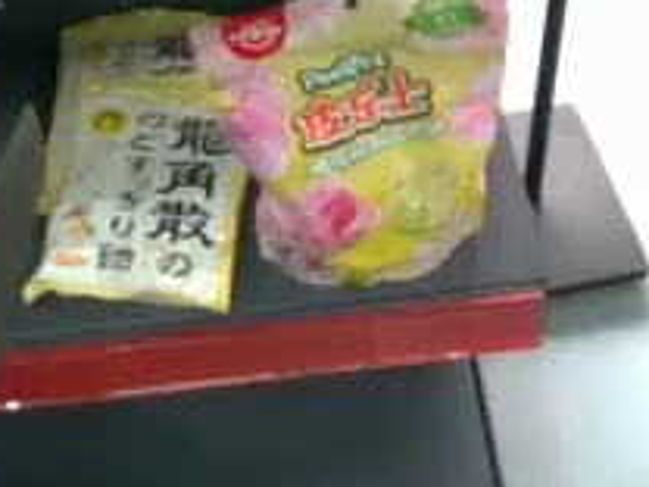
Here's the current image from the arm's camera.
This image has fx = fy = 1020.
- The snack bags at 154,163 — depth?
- 71.2 centimeters
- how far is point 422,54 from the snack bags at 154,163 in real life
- 23.1 centimeters
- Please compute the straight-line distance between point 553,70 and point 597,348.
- 33.8 centimeters
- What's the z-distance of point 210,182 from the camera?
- 70.4 centimeters
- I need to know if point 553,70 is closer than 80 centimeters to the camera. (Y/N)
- N
